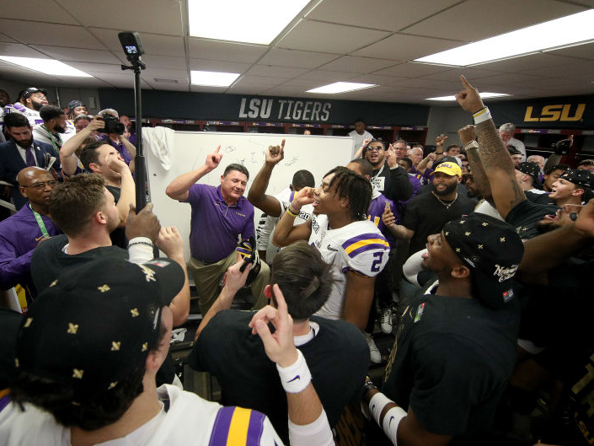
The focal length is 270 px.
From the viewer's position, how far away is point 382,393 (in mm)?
1367

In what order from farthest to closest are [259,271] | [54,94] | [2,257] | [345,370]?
1. [54,94]
2. [259,271]
3. [2,257]
4. [345,370]

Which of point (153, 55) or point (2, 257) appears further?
point (153, 55)

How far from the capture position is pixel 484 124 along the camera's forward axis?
2053mm

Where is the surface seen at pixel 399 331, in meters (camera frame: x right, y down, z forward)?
(0.48, 0.52, 1.42)

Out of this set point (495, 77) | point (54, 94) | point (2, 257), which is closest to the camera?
point (2, 257)

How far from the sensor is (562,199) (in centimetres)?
285

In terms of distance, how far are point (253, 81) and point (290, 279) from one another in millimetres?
5604

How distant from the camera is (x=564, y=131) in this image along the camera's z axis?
697cm

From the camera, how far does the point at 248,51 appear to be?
339 cm

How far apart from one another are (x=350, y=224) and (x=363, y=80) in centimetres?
435

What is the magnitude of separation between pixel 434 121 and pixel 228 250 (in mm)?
9876

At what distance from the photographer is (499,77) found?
4.61 m

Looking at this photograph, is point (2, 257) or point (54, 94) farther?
point (54, 94)

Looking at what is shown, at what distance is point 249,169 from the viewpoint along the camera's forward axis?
3.56 m

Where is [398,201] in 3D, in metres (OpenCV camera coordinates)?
(1.18, -0.28, 3.46)

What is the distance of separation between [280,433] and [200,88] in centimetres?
739

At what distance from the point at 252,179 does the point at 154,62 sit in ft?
8.35

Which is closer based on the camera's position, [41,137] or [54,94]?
[41,137]

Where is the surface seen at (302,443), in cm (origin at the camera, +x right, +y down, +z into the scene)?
(1, 62, 81)

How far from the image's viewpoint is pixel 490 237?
3.73 ft

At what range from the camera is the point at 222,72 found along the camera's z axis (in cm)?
470

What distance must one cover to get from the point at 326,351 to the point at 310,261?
13.2 inches
